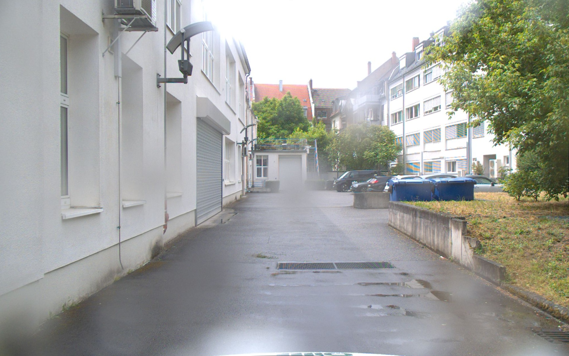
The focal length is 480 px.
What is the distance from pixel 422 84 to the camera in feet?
168

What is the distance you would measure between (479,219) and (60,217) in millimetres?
7378

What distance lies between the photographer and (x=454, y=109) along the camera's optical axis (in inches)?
469

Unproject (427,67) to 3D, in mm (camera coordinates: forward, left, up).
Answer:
(10772, -3115, 2311)

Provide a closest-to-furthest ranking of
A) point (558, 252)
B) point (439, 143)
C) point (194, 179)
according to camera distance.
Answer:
point (558, 252) → point (194, 179) → point (439, 143)

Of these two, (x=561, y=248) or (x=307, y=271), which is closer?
(x=561, y=248)

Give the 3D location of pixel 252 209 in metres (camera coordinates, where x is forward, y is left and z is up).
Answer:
(21.41, 1.67, -1.46)

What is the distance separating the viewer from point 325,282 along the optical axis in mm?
7514

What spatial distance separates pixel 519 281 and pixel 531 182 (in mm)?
4888

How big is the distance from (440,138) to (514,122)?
37834 mm

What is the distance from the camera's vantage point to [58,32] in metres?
5.25

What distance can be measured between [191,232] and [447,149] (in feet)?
121

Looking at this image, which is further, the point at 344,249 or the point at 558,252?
the point at 344,249

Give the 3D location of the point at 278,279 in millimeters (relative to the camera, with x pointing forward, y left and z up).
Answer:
(7753, 172, -1616)

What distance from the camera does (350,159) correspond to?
56496mm

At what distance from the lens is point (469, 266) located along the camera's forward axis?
26.9 ft

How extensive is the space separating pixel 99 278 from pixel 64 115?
6.95 ft

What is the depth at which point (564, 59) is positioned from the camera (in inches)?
350

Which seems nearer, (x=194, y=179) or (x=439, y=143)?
(x=194, y=179)

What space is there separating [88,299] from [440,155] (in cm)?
4481

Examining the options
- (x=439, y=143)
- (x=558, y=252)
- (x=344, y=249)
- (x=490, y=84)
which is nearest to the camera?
(x=558, y=252)

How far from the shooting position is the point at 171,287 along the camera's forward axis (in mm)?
7102

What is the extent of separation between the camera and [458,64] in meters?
9.50
